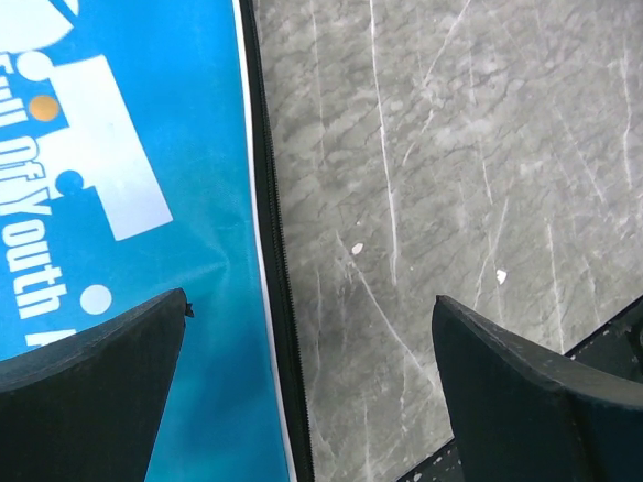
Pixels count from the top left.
> I want to know how far the surface at 482,406 is from the camera.
~10.1 cm
> Can you tell how far the surface at 497,295 is from the camera?
~28.6 cm
> Work out whether the surface at 591,15 or the surface at 25,291 is the more distant one.
the surface at 591,15
> What distance is the surface at 621,346 from the camera at?
~31.5 cm
> How far does the surface at 325,66 sit from the surface at 25,291?
~20.0 cm
> Say the depth of the surface at 346,175.
~26.3 cm
> Give the depth of the surface at 325,66 relative to the camera.
~26.7 cm
